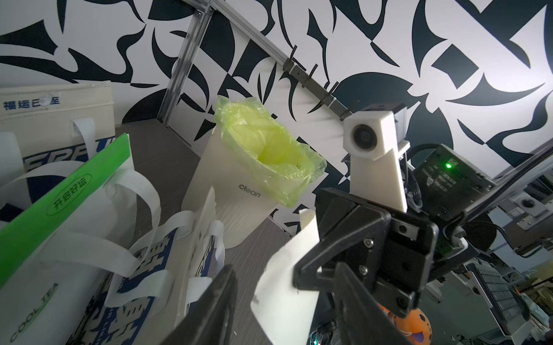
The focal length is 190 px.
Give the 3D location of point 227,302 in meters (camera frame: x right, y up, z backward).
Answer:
(-0.024, -0.057, -0.086)

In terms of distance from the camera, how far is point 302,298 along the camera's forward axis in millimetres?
124

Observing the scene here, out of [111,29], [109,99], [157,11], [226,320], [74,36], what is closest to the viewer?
[226,320]

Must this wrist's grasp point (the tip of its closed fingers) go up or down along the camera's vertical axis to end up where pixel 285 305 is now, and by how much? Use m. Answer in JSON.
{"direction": "down", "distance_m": 0.027}

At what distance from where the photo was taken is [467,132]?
55.1 cm

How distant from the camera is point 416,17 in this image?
1.649 ft

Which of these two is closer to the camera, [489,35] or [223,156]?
[223,156]

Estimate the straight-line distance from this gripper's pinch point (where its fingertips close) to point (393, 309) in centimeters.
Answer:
10.4

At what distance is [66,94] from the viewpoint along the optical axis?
260 millimetres

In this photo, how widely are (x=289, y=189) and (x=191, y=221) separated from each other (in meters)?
0.195

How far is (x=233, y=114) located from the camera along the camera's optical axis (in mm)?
493

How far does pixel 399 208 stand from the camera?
159 millimetres

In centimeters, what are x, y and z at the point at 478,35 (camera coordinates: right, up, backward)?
(49.2, 30.7, -48.3)

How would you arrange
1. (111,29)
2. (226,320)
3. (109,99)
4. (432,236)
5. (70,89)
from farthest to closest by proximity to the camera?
1. (111,29)
2. (109,99)
3. (70,89)
4. (432,236)
5. (226,320)

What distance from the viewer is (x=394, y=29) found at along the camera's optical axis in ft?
1.712

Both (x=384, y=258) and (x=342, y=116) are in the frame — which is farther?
(x=342, y=116)

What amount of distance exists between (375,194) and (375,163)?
27 millimetres

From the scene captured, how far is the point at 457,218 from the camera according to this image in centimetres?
19.7

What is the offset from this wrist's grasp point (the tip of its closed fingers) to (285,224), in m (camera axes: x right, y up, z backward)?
(0.016, -0.180, -0.717)

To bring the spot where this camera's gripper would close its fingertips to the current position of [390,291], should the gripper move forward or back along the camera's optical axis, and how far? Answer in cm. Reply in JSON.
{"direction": "forward", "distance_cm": 4.8}

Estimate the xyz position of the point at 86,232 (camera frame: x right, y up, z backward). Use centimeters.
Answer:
(-21.5, -6.8, -21.3)

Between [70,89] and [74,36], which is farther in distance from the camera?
[74,36]

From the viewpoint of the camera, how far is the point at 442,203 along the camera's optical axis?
187 mm

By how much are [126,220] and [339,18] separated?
667 millimetres

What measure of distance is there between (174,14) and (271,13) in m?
0.283

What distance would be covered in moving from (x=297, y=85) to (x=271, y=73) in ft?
0.312

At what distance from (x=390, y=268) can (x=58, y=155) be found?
0.434m
